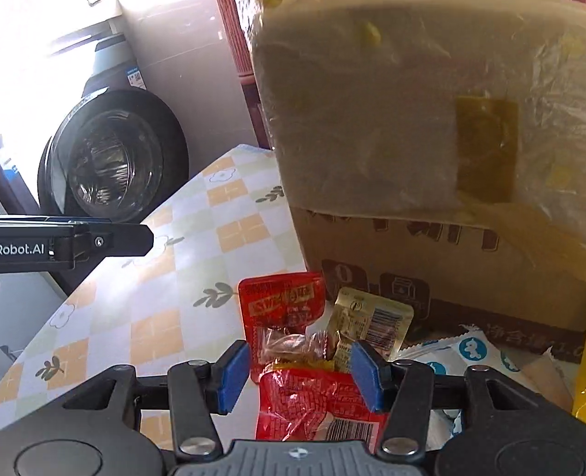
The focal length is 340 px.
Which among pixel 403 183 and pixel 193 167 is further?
pixel 193 167

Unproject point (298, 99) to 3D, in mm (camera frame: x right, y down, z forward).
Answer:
(2, -71, 168)

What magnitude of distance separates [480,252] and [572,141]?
0.267 feet

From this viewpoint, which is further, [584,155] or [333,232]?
[333,232]

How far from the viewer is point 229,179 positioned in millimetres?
502

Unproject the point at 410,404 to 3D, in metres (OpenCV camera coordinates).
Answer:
(0.026, 0.037, 0.068)

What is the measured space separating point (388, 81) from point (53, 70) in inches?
37.62

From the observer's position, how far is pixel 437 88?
5.01 inches

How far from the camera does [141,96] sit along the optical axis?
0.854 meters

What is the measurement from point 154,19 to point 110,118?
0.362m

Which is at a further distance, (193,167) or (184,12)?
(193,167)

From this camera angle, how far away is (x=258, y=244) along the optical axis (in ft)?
1.182

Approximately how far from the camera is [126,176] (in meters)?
1.013

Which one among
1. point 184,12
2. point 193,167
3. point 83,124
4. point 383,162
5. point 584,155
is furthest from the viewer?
point 193,167

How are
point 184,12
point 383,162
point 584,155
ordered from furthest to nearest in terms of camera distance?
1. point 184,12
2. point 383,162
3. point 584,155

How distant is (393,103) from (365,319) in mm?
147

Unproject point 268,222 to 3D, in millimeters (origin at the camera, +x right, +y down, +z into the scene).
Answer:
(-28, -17, 386)

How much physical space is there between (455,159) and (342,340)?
5.73 inches

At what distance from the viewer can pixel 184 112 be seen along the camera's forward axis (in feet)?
3.477

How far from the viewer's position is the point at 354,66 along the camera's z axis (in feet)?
0.460

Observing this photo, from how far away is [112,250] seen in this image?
16.0 cm

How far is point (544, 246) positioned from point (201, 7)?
1024 mm

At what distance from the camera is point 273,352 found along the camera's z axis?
227 mm
